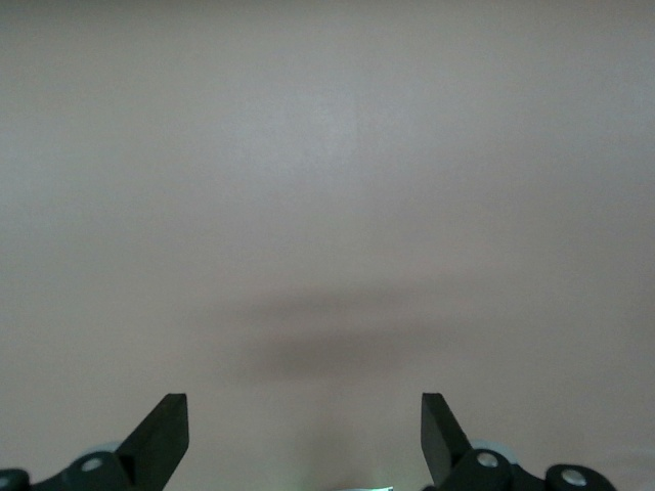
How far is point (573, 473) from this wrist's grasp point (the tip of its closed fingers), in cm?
9.7

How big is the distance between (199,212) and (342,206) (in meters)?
0.231

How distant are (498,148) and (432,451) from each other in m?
0.576

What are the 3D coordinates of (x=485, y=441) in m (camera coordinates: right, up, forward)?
(0.267, -0.331, 0.679)

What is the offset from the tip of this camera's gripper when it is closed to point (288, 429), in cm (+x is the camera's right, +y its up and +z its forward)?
(-6.4, -25.1, 52.7)

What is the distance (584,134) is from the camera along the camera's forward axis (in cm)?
61.3

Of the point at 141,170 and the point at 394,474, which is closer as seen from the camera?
the point at 141,170

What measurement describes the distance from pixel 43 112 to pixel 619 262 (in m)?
0.953

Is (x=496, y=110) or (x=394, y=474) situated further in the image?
(x=394, y=474)

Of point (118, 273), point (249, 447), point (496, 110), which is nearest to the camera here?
point (496, 110)

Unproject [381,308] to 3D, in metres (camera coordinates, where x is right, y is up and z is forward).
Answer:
(0.084, -0.097, 0.658)

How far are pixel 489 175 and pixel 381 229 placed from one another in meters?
0.191

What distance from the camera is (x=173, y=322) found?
0.666 metres

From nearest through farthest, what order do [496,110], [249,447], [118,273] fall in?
[496,110]
[118,273]
[249,447]

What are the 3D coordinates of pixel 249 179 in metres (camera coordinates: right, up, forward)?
(-0.129, 0.112, 0.630)

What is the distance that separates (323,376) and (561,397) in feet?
1.347

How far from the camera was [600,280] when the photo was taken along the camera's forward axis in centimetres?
64.7

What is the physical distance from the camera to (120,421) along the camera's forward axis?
0.693 meters

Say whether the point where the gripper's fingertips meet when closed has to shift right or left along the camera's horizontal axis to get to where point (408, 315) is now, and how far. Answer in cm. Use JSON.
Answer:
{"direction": "right", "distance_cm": 14.0}

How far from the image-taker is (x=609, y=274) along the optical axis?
0.645 metres

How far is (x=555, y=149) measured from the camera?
0.618 m

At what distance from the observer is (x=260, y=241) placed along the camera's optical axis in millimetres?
644

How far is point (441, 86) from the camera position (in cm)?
60.6

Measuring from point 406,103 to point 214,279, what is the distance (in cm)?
41.6

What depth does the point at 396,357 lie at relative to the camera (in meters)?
0.670

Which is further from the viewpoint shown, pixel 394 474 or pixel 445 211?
pixel 394 474

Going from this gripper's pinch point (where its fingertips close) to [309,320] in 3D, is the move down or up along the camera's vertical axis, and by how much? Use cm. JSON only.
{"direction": "down", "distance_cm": 5.6}
